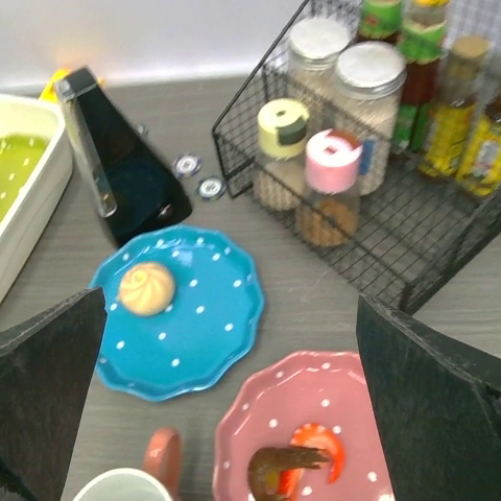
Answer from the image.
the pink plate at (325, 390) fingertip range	299 mm
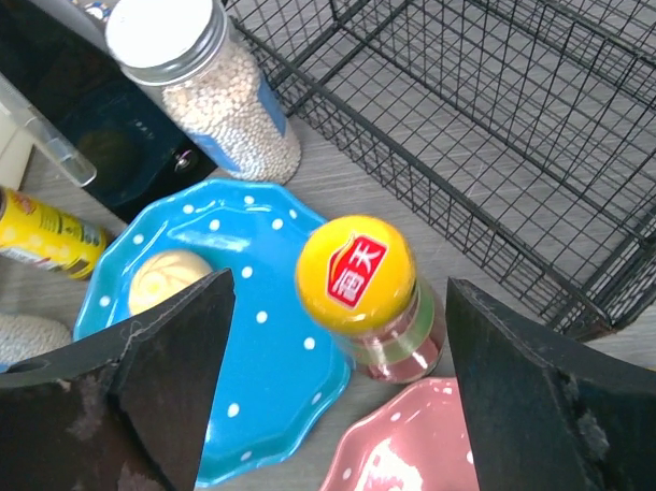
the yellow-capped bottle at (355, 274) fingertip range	33 mm
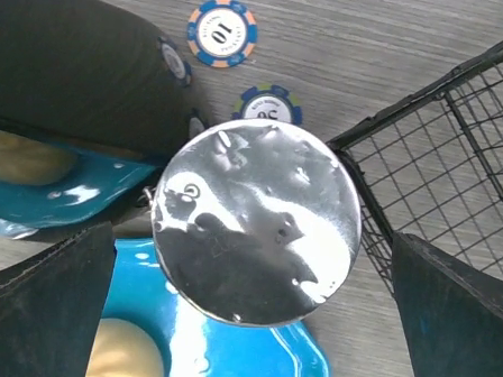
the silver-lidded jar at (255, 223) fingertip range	20 mm
